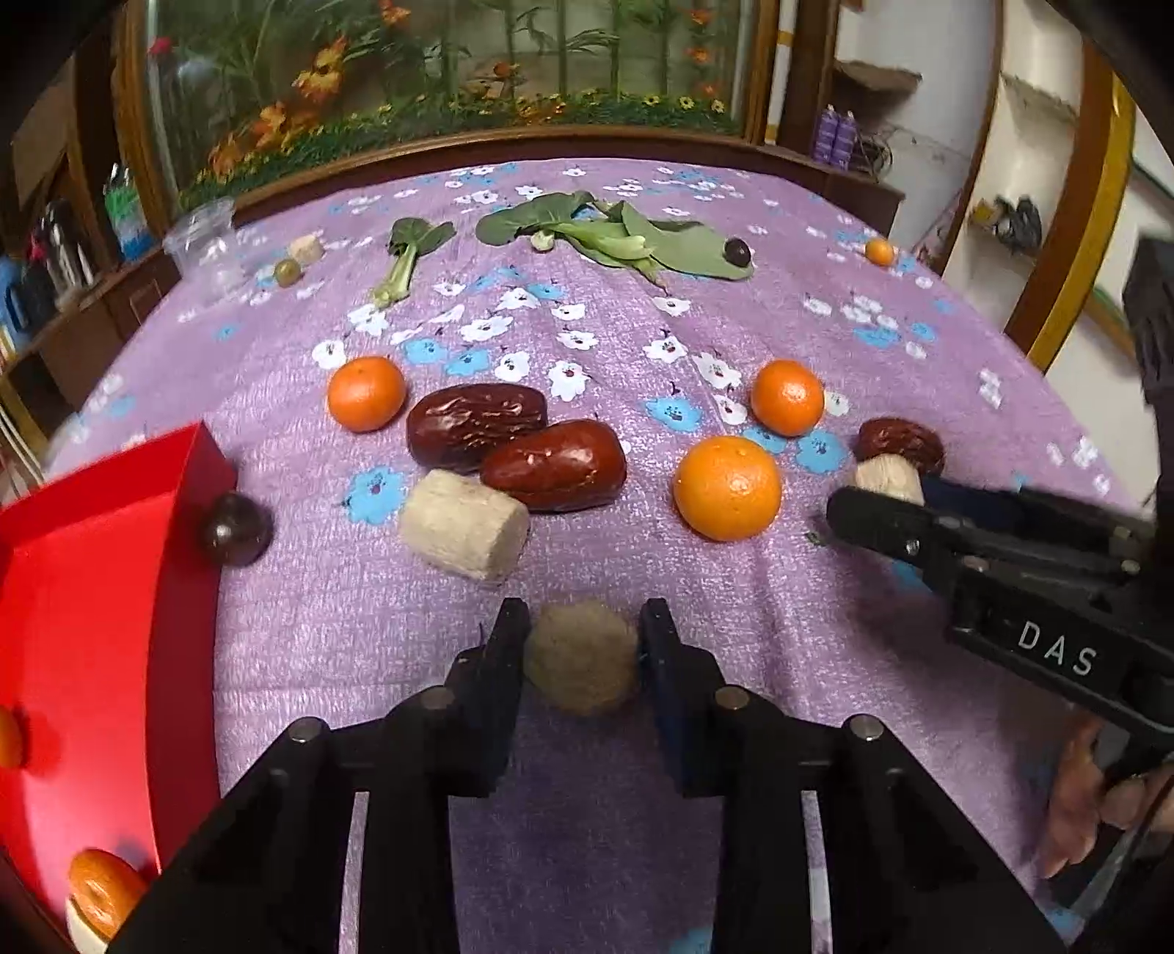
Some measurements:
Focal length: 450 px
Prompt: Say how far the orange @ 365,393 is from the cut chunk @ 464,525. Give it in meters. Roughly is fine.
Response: 0.08

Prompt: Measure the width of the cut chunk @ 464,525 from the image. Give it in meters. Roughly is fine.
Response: 0.04

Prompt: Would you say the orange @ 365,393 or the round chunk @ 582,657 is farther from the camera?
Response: orange

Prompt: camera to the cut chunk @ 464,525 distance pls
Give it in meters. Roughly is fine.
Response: 0.12

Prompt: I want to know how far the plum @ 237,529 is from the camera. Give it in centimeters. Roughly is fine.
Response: 12

